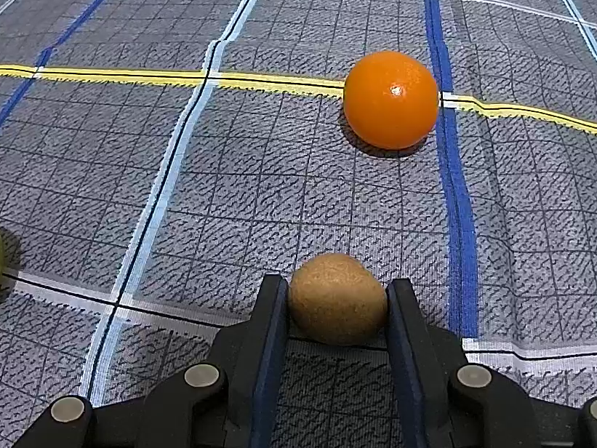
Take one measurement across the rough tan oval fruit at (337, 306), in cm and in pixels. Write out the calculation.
True size ~ 2.4 cm
Endpoints: (337, 254), (337, 345)
Apparent size = 345 - 254 = 91 px
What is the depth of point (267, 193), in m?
0.15
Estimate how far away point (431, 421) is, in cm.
6.8
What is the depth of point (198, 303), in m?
0.13
